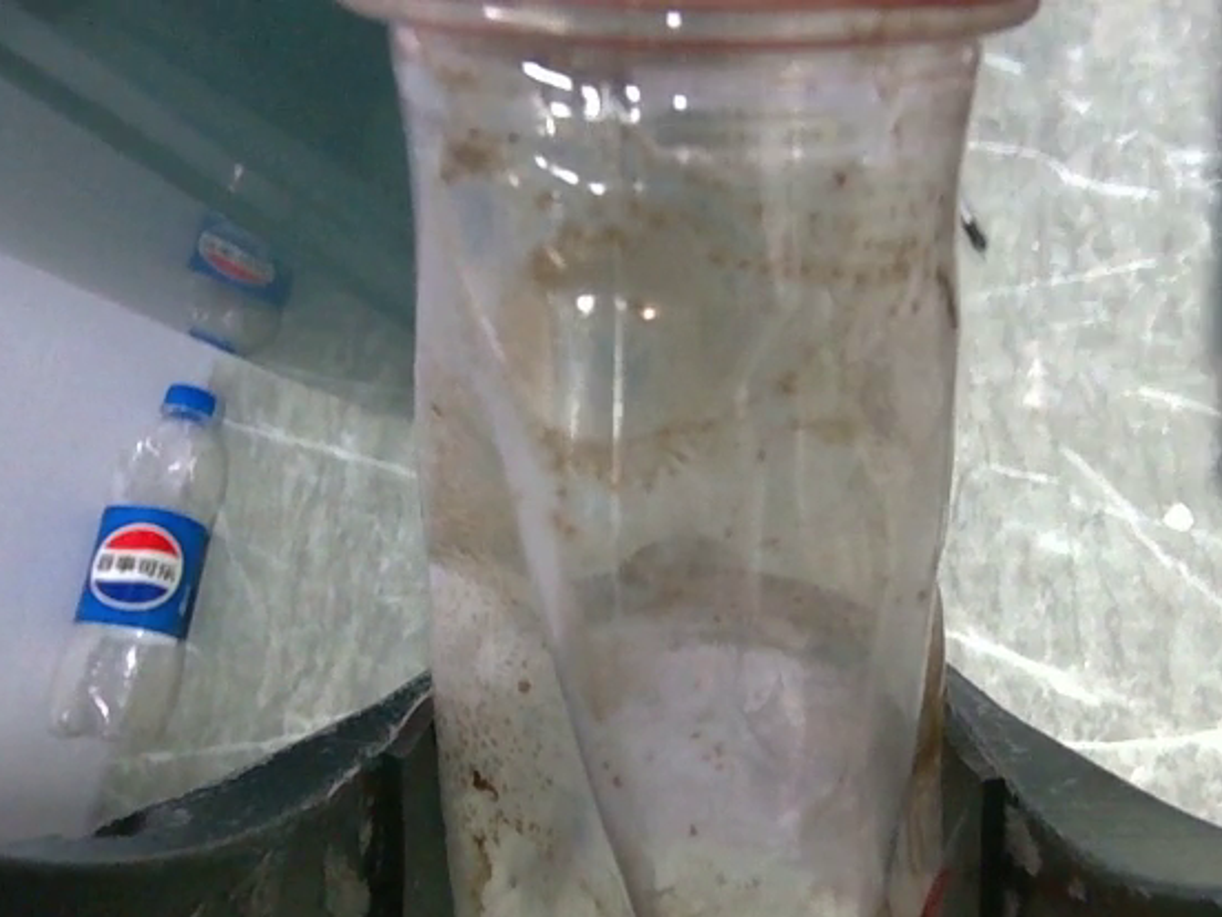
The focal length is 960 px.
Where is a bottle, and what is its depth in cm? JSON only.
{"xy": [118, 665], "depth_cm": 58.9}
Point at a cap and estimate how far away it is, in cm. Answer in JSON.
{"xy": [191, 399], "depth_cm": 63.5}
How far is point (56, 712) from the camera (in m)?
0.59
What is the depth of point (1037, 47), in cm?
47.1
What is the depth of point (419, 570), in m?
0.54
